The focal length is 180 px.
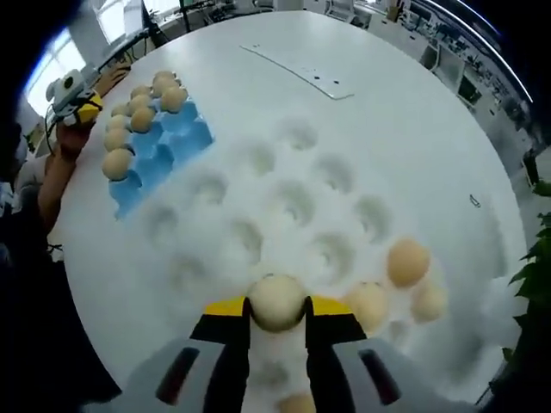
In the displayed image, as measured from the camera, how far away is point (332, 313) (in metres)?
0.08

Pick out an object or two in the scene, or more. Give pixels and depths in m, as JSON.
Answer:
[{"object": "white foam tray", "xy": [294, 206], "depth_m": 0.147}, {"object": "pale round egg", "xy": [276, 301], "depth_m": 0.097}]

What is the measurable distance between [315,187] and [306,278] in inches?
3.00

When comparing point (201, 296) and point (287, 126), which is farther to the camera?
point (287, 126)

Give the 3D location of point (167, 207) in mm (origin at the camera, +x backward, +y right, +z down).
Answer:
(-145, -103, -5)

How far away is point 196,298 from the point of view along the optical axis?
12.5 cm

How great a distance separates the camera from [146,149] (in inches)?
6.66

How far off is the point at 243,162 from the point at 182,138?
0.09m

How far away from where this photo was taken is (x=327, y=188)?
0.15 metres

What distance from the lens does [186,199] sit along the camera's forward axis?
147mm

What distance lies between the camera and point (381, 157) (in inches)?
7.76

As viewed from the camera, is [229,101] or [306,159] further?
[229,101]

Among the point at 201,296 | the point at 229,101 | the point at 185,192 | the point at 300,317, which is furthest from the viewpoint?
the point at 229,101

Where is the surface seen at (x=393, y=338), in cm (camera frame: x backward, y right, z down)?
(-11.2, 10.6, 11.6)

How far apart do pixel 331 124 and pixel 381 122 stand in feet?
0.29

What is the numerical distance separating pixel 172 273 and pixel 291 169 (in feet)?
0.46

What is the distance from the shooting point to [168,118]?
0.18m

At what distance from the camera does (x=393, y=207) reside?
14.9 centimetres
